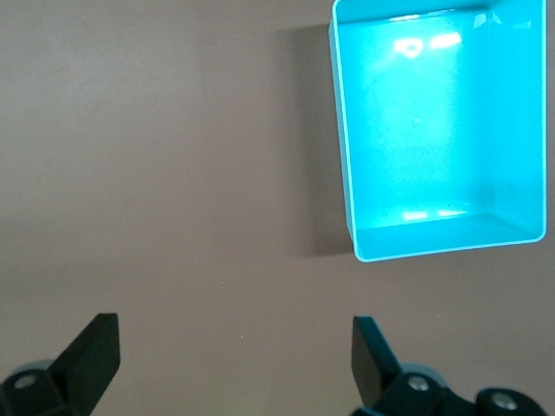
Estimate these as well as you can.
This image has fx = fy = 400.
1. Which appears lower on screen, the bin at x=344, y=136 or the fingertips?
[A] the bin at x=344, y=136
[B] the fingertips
[B]
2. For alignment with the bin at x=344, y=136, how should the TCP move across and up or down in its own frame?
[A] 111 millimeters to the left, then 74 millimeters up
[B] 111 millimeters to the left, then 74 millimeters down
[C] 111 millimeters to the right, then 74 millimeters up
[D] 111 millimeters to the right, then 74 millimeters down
[C]
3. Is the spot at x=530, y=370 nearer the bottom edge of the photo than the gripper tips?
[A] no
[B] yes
[B]
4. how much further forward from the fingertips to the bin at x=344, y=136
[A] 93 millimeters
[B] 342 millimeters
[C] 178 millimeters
[B]
